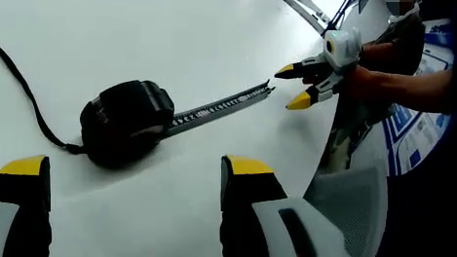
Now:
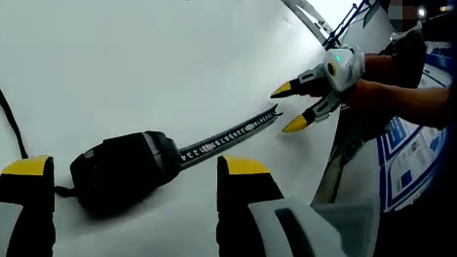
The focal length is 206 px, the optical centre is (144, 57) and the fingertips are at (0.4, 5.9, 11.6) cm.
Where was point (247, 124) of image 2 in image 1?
[240, 95]
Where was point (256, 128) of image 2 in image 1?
[249, 100]
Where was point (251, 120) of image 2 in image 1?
[244, 92]
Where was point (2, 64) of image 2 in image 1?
[18, 53]
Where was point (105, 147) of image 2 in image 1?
[110, 94]
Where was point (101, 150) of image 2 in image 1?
[106, 97]
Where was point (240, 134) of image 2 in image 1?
[233, 104]
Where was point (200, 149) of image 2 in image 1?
[196, 114]
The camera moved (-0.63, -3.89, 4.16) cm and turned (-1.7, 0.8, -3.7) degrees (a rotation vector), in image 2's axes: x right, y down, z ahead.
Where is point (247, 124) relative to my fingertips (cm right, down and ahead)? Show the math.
Same point in image 1: (240, 95)
Lens distortion: too large to triangulate
Depth by eye ≈ 28.2 cm
Right of the camera ≈ 16.3 cm
Down from the camera ≈ 10.5 cm
Offset = (right, down, depth) - fingertips = (16.3, 10.5, 28.2) - (0.4, 5.9, 11.6) = (15.9, 4.6, 16.6) cm
Between the fingers? no
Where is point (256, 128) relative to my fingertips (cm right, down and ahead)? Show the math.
Same point in image 1: (249, 100)
Lens distortion: too large to triangulate
Depth by eye ≈ 28.3 cm
Right of the camera ≈ 18.2 cm
Down from the camera ≈ 11.6 cm
Offset = (right, down, depth) - fingertips = (18.2, 11.6, 28.3) - (0.4, 5.9, 11.6) = (17.8, 5.7, 16.7) cm
Between the fingers? no
